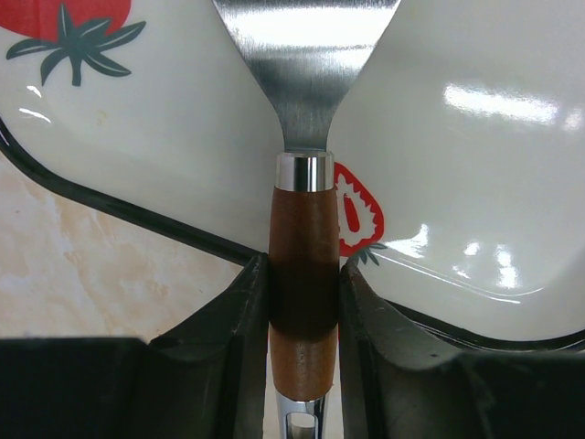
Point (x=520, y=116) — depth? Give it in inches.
5.1 inches

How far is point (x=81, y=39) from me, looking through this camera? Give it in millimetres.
151 millimetres

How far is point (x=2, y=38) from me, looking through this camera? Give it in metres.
0.151 metres

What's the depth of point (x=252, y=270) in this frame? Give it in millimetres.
128 millimetres

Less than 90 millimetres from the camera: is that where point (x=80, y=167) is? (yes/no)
no

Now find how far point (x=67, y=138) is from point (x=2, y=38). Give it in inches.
1.6 inches

